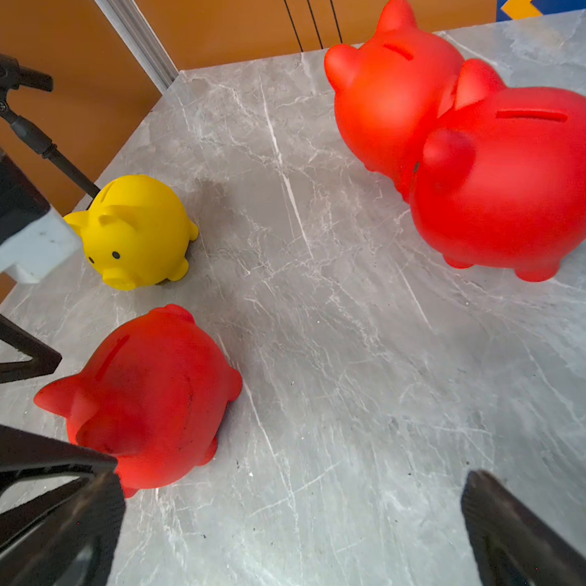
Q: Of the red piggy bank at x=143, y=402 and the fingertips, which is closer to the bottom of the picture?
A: the fingertips
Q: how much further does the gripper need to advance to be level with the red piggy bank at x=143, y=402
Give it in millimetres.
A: 102 millimetres
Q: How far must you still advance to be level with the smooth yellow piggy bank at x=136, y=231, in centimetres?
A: 25.7 centimetres
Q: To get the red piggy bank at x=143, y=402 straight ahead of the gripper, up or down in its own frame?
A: down
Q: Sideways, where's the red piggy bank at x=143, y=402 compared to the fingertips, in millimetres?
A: left 94 millimetres
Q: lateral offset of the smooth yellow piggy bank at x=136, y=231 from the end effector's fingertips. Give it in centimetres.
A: left 15.1 centimetres
